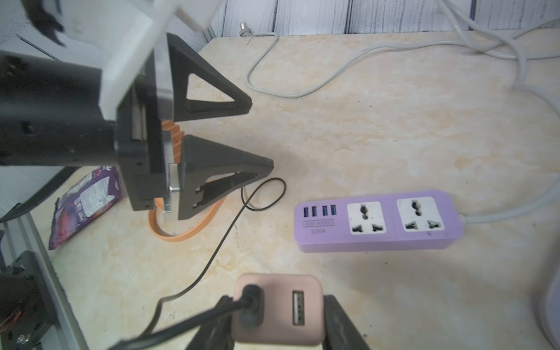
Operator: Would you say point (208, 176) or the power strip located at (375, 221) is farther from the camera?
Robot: power strip located at (375, 221)
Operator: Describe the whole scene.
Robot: A black gripper reaches in from the left above a beige, marble-patterned tabletop. A purple power strip with a pale cord lies on the table, and in the foreground dark fingers hold a small pink block with a USB port and a black cable. A shiny purple packet and an orange band are on the left, with more cords trailing across the back.
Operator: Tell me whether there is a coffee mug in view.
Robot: No, there isn't.
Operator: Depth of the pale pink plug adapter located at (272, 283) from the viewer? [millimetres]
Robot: 86
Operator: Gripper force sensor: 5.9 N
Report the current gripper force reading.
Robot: The gripper force sensor reads 5.9 N.
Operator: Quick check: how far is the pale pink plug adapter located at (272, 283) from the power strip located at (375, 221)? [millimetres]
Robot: 142
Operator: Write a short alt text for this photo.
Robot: Robot gripper over a table with charging gear
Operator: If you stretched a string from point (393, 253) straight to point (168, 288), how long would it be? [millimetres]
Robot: 271
